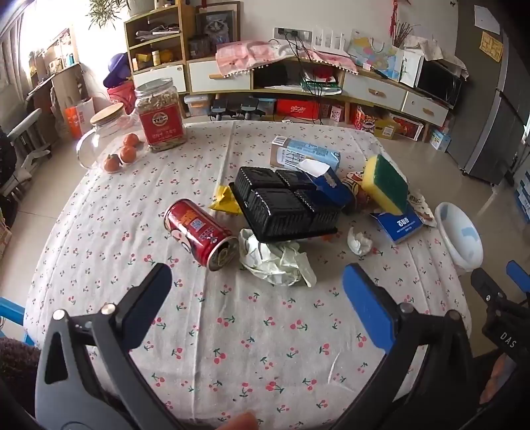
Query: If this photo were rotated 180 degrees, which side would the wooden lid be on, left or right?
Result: right
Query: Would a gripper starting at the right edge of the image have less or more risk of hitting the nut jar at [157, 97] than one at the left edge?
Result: less
